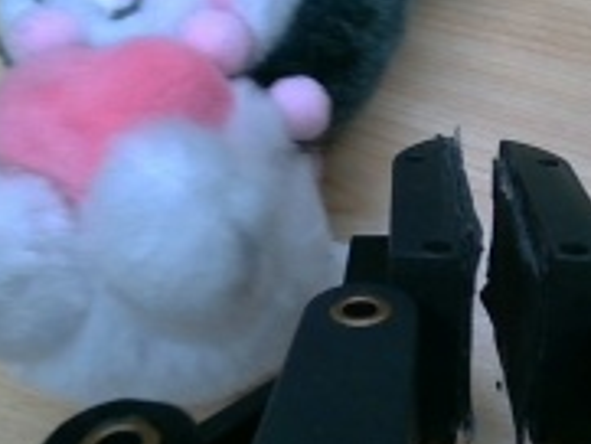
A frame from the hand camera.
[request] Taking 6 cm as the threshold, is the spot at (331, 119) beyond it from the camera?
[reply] Yes.
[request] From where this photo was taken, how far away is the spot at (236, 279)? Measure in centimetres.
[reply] Approximately 8.5 cm.
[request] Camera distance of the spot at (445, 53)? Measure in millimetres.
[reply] Approximately 157 mm.
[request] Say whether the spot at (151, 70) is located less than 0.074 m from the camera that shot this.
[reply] No.
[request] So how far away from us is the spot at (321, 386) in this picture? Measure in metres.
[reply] Approximately 0.062 m.
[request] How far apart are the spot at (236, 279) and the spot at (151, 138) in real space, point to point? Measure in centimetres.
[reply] Approximately 1.9 cm.
